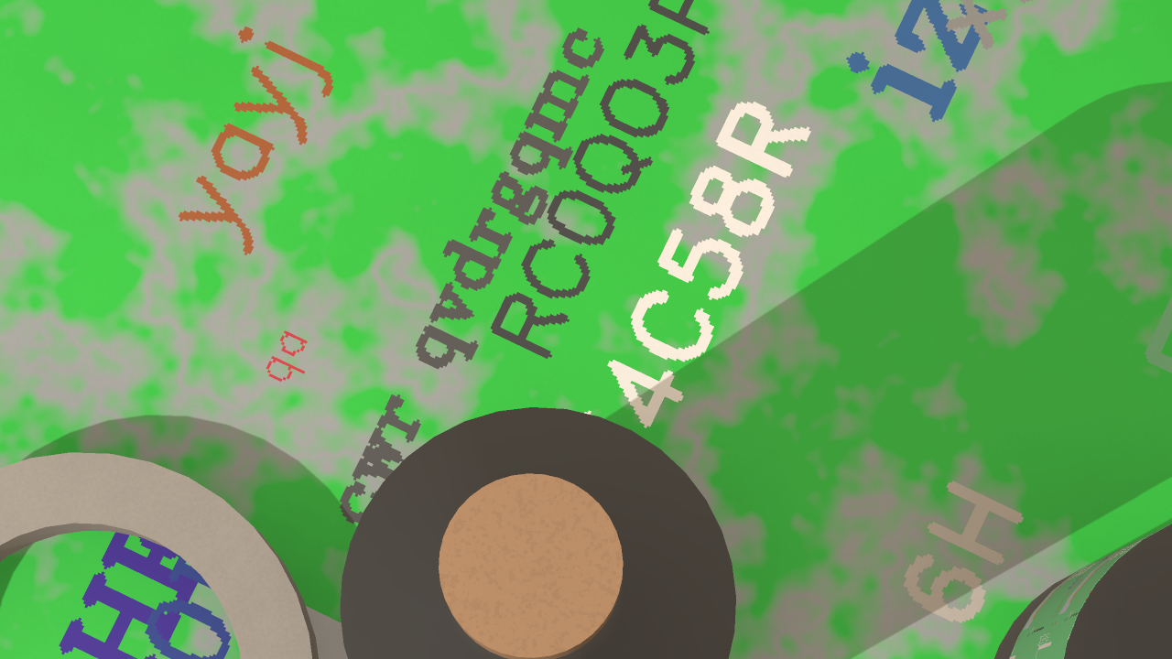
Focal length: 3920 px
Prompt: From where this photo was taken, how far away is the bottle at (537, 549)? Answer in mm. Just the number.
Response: 638

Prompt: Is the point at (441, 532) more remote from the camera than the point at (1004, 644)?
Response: no

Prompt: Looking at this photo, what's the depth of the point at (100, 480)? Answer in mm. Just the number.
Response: 917

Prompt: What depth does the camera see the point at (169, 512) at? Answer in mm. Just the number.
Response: 916

